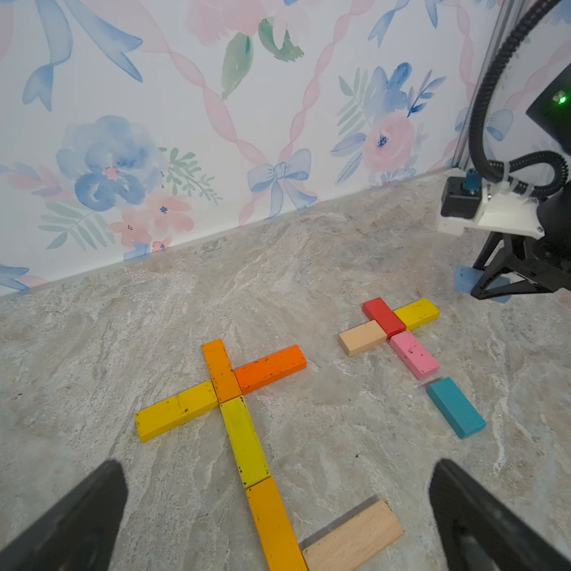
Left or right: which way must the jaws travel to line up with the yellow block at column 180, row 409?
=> Left
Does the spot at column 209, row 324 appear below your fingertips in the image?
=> No
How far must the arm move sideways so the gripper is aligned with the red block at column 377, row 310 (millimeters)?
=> Right by 140 mm
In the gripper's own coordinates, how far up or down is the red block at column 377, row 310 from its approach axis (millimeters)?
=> Down by 147 mm
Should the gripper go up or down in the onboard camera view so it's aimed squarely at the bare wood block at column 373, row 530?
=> Down
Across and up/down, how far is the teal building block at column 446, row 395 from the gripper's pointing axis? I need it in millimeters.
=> Right by 192 mm / down by 181 mm
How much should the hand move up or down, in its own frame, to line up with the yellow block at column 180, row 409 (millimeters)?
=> Down by 191 mm
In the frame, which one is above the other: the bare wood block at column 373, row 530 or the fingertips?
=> The fingertips
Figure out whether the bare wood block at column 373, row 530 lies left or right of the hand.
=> Right
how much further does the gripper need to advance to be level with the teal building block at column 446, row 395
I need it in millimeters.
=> Around 215 mm
